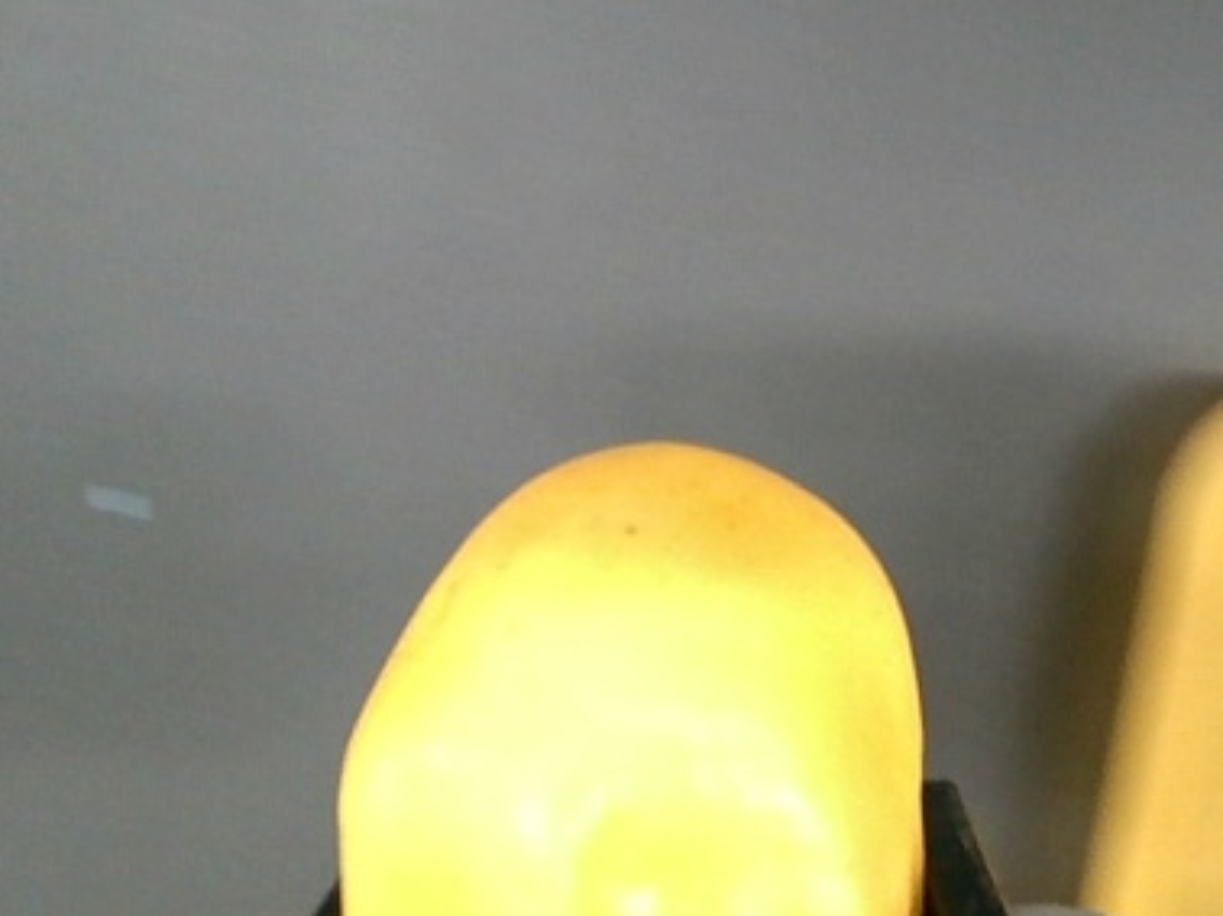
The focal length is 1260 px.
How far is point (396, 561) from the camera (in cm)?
33.4
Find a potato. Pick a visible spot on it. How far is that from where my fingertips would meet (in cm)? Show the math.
Where the fingertips would meet: pixel (685, 896), depth ≈ 16.4 cm
Potato: pixel (632, 797), depth ≈ 10.8 cm
Ahead = object depth − fingertip depth = 10.8 − 16.4 = -5.6 cm
Right of the fingertips ≈ -0.1 cm
Down from the fingertips ≈ -3.0 cm
Distance = √(ahead² + right² + down²) = √((-5.6)² + (-0.1)² + (-3.0)²) = 6.4 cm
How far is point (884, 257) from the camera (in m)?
0.322
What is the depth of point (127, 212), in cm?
31.0
